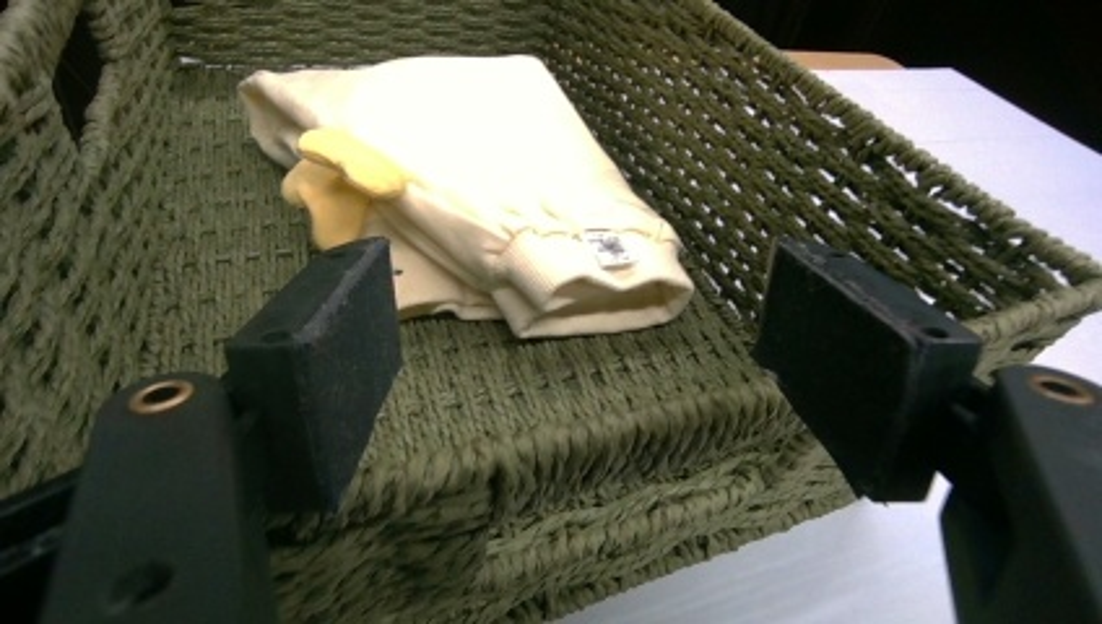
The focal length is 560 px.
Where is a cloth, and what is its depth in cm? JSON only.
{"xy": [518, 209], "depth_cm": 23.0}
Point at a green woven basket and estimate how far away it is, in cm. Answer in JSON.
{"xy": [583, 461], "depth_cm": 9.5}
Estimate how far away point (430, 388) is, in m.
0.223
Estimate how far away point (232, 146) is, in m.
0.310
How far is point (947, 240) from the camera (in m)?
0.181
